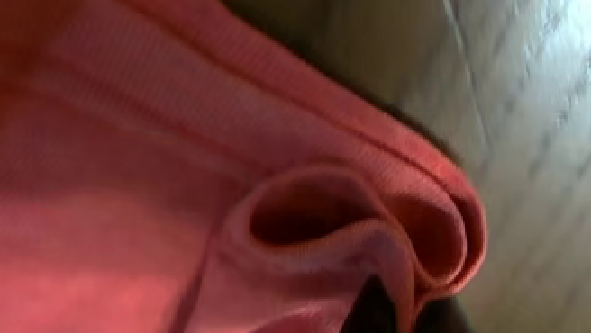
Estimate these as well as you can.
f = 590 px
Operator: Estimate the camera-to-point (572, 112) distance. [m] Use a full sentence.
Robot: Point (572, 112) appears at a camera distance of 0.078 meters.
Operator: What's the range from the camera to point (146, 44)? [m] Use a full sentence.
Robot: The camera is separated from point (146, 44) by 0.076 meters.
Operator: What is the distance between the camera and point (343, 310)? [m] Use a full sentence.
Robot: From the viewpoint of this photo, point (343, 310) is 0.095 meters away.
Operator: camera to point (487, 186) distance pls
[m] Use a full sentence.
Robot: The depth of point (487, 186) is 0.088 meters.
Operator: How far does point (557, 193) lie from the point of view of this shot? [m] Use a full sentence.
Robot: The camera is separated from point (557, 193) by 0.088 meters.
